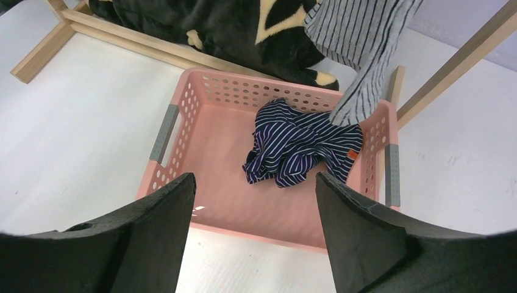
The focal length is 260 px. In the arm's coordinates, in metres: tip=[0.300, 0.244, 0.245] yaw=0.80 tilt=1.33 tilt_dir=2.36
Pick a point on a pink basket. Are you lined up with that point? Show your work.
Pink basket: pixel (261, 212)
Where the gripper would land if lowered straight down: (249, 231)
Offset right in the picture ≈ 0.017 m
Offset up in the picture ≈ 0.027 m
Picture right, in the arm's axes = (cos(yaw), sin(yaw)) = (cos(0.80), sin(0.80)) = (0.697, 0.717)
Picture up, in the arm's axes = (-sin(yaw), cos(yaw)) = (-0.717, 0.697)
Move = offset right × picture right + offset up × picture up = 0.017 × (0.697, 0.717) + 0.027 × (-0.717, 0.697) = (-0.008, 0.031) m
New position = tip + move = (0.300, 0.244) + (-0.008, 0.031) = (0.292, 0.275) m
Distance to move = √((-0.008)² + 0.031²) = 0.032 m
Lined up (within 0.02 m)? 0.032 ≥ 0.02, so no
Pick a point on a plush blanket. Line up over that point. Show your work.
Plush blanket: pixel (246, 32)
Where the gripper would land if lowered straight down: (249, 231)
Offset right in the picture ≈ -0.009 m
Offset up in the picture ≈ 0.240 m
Picture right, in the arm's axes = (cos(yaw), sin(yaw)) = (cos(0.80), sin(0.80)) = (0.697, 0.717)
Picture up, in the arm's axes = (-sin(yaw), cos(yaw)) = (-0.717, 0.697)
Move = offset right × picture right + offset up × picture up = -0.009 × (0.697, 0.717) + 0.240 × (-0.717, 0.697) = (-0.178, 0.161) m
New position = tip + move = (0.300, 0.244) + (-0.178, 0.161) = (0.122, 0.405) m
Distance to move = √((-0.178)² + 0.161²) = 0.240 m
Lined up before moving (within 0.02 m)? 0.240 ≥ 0.02, so no
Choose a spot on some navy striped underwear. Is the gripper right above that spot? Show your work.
Navy striped underwear: pixel (299, 140)
Where the gripper would land if lowered straight down: (249, 231)
Offset right in the picture ≈ 0.062 m
Offset up in the picture ≈ 0.103 m
Picture right, in the arm's axes = (cos(yaw), sin(yaw)) = (cos(0.80), sin(0.80)) = (0.697, 0.717)
Picture up, in the arm's axes = (-sin(yaw), cos(yaw)) = (-0.717, 0.697)
Move = offset right × picture right + offset up × picture up = 0.062 × (0.697, 0.717) + 0.103 × (-0.717, 0.697) = (-0.031, 0.116) m
New position = tip + move = (0.300, 0.244) + (-0.031, 0.116) = (0.269, 0.360) m
Distance to move = √((-0.031)² + 0.116²) = 0.120 m
Lined up (within 0.02 m)? 0.120 ≥ 0.02, so no
